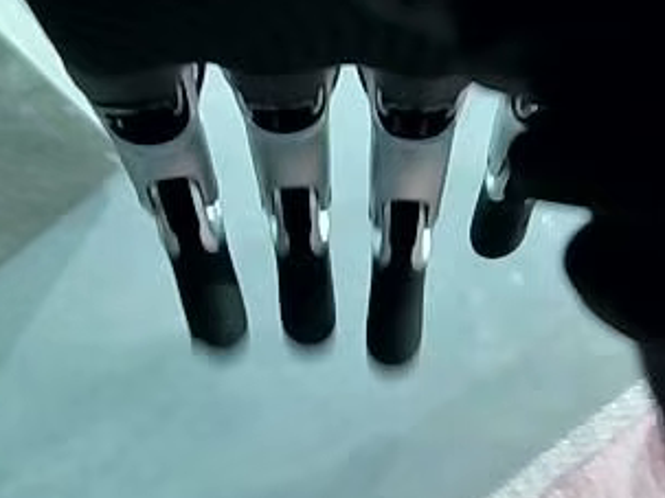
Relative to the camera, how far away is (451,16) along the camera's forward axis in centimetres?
5.7

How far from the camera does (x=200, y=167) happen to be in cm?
12.5

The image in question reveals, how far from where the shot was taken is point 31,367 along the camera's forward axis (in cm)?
20.4

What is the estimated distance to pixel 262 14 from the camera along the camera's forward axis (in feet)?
0.219

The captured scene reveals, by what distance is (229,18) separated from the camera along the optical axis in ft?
0.225

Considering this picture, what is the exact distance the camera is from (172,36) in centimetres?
7.4

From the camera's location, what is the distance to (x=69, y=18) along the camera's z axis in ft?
0.244
